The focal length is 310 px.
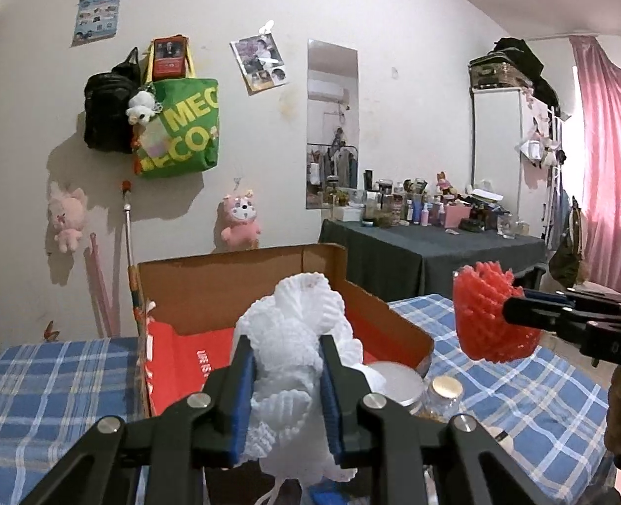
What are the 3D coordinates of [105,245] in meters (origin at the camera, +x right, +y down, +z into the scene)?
(-0.871, -0.042, 1.083)

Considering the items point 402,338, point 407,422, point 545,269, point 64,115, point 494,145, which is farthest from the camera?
point 494,145

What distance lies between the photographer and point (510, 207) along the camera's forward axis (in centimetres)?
166.7

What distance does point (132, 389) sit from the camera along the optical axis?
0.327 metres

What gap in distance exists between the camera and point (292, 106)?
1.306 m

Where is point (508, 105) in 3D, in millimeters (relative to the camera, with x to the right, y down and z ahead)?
(1333, -989, 1532)

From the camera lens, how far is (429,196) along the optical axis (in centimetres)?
163.6

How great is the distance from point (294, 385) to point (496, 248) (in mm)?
1328

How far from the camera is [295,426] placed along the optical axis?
9.6 cm

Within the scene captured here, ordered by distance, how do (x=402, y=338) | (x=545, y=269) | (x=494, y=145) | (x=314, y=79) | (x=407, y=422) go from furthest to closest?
(x=494, y=145) > (x=545, y=269) > (x=314, y=79) > (x=402, y=338) > (x=407, y=422)

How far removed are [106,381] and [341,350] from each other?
1.278ft

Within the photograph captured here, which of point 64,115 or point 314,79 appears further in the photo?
point 314,79

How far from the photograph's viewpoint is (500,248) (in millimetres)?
1161

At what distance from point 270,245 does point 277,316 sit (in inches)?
52.33

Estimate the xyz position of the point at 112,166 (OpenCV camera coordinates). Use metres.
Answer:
(-0.807, -0.370, 1.024)

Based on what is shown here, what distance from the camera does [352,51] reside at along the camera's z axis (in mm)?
1355

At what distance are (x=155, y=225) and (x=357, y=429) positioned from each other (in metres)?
1.300

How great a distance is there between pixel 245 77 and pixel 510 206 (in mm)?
1734

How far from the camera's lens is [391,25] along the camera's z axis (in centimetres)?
141.4

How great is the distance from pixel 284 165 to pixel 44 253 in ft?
3.890

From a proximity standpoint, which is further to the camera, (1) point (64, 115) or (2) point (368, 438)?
(1) point (64, 115)

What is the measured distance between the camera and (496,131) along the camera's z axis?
1677mm

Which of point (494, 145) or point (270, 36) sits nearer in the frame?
point (270, 36)
